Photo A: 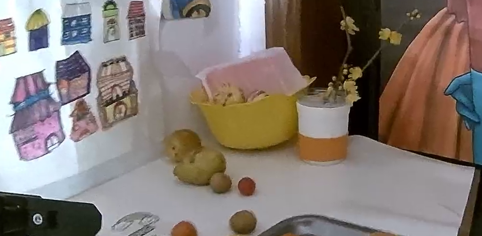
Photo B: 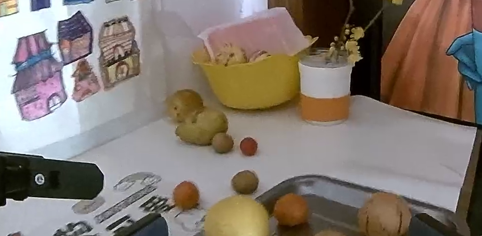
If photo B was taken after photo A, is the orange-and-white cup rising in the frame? yes
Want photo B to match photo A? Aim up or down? up
